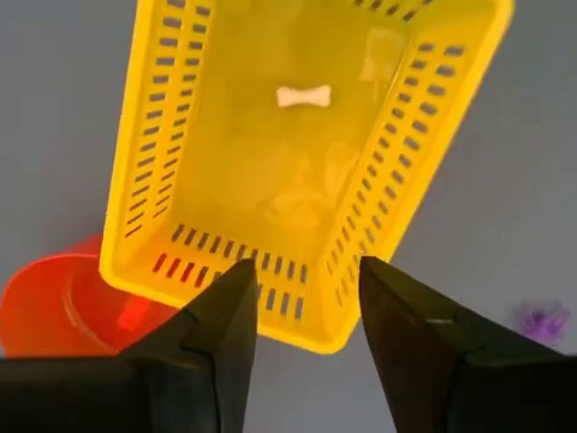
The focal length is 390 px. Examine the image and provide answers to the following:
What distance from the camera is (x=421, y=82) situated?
159 millimetres

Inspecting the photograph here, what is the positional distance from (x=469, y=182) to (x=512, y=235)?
1.54 inches

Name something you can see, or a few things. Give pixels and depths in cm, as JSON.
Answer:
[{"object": "white bone", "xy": [304, 98], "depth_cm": 18.4}]

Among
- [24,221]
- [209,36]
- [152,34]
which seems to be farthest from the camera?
[24,221]

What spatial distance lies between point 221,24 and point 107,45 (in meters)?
0.059

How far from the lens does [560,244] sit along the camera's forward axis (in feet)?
0.692

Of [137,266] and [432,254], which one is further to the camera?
[432,254]

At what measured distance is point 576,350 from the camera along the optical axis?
236 mm

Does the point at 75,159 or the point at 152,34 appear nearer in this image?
the point at 152,34

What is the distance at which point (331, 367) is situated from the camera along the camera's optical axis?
0.253m

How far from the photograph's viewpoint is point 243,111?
0.630 ft

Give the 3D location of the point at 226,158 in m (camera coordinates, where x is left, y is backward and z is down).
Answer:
(0.032, -0.201, -0.030)

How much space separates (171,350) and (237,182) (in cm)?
15.3

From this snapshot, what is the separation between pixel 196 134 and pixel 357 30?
90mm

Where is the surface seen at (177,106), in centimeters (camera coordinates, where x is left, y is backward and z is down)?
(5.0, -17.2, -4.9)

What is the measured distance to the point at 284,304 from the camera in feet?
0.634

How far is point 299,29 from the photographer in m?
0.176

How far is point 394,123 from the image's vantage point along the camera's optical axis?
6.83 inches
